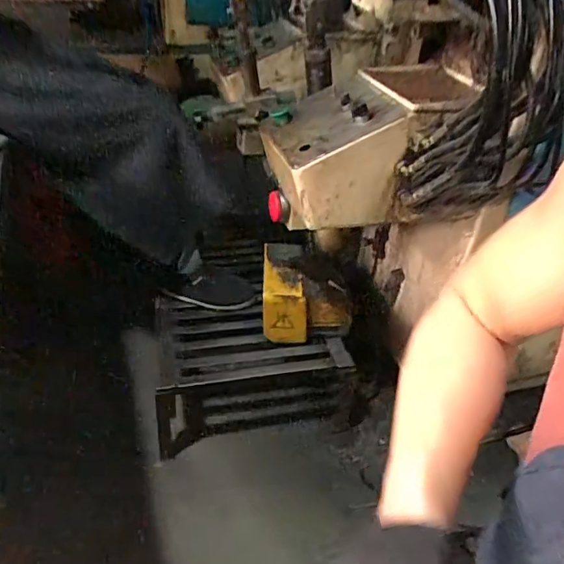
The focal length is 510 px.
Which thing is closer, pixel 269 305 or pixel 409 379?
pixel 409 379

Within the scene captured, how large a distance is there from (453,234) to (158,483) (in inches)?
34.64

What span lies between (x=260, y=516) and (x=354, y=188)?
0.830 meters

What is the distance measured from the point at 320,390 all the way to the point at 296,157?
0.713m

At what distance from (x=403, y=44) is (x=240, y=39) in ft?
1.509

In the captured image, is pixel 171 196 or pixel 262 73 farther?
pixel 262 73

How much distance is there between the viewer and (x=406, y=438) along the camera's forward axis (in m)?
0.372

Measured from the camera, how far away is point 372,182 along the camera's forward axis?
2.988ft

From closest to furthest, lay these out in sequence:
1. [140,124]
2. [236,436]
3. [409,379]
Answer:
[409,379] < [140,124] < [236,436]

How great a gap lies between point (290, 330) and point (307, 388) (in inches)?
8.67

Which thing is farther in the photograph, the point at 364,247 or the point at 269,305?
the point at 364,247

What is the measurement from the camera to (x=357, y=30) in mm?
1364

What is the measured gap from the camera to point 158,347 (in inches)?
46.67

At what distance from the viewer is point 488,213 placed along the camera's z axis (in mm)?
1002

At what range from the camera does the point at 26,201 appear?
1165 millimetres

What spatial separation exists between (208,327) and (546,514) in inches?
40.94

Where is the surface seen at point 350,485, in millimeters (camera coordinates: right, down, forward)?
(175, 521, 1303)

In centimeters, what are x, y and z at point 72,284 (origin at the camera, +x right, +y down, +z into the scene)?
(-48.4, 0.5, 117.8)

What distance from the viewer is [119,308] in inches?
46.74

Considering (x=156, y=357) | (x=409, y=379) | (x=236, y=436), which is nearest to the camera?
(x=409, y=379)

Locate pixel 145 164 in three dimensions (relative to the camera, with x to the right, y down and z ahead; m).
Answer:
(-0.293, -0.253, 1.093)

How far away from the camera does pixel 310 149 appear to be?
87.5 cm

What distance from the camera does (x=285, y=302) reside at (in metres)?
1.207
